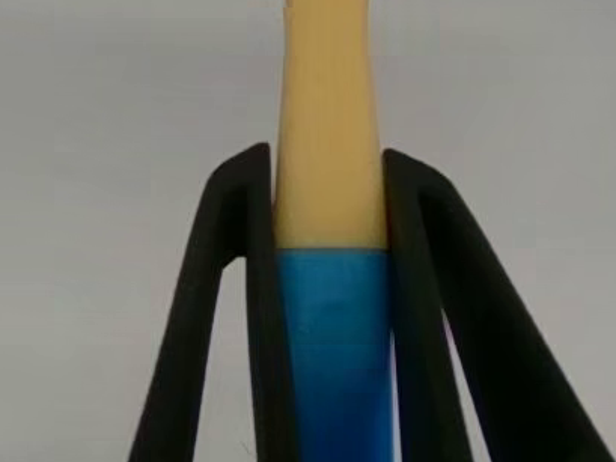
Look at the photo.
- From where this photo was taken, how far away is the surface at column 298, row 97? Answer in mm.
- About 115 millimeters
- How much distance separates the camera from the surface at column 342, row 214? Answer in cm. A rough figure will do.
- About 11 centimeters
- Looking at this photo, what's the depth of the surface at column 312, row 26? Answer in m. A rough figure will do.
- About 0.12 meters
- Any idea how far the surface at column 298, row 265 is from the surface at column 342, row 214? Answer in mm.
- About 8 millimeters
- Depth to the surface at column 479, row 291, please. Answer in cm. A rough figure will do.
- About 10 centimeters
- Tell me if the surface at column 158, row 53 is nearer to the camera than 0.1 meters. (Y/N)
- N
